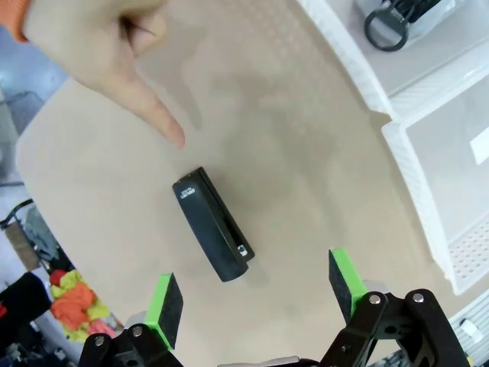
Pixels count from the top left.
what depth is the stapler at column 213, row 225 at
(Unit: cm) The stapler at column 213, row 225 sits about 25.4 cm away.
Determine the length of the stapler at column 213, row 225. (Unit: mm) About 109 mm, I think.
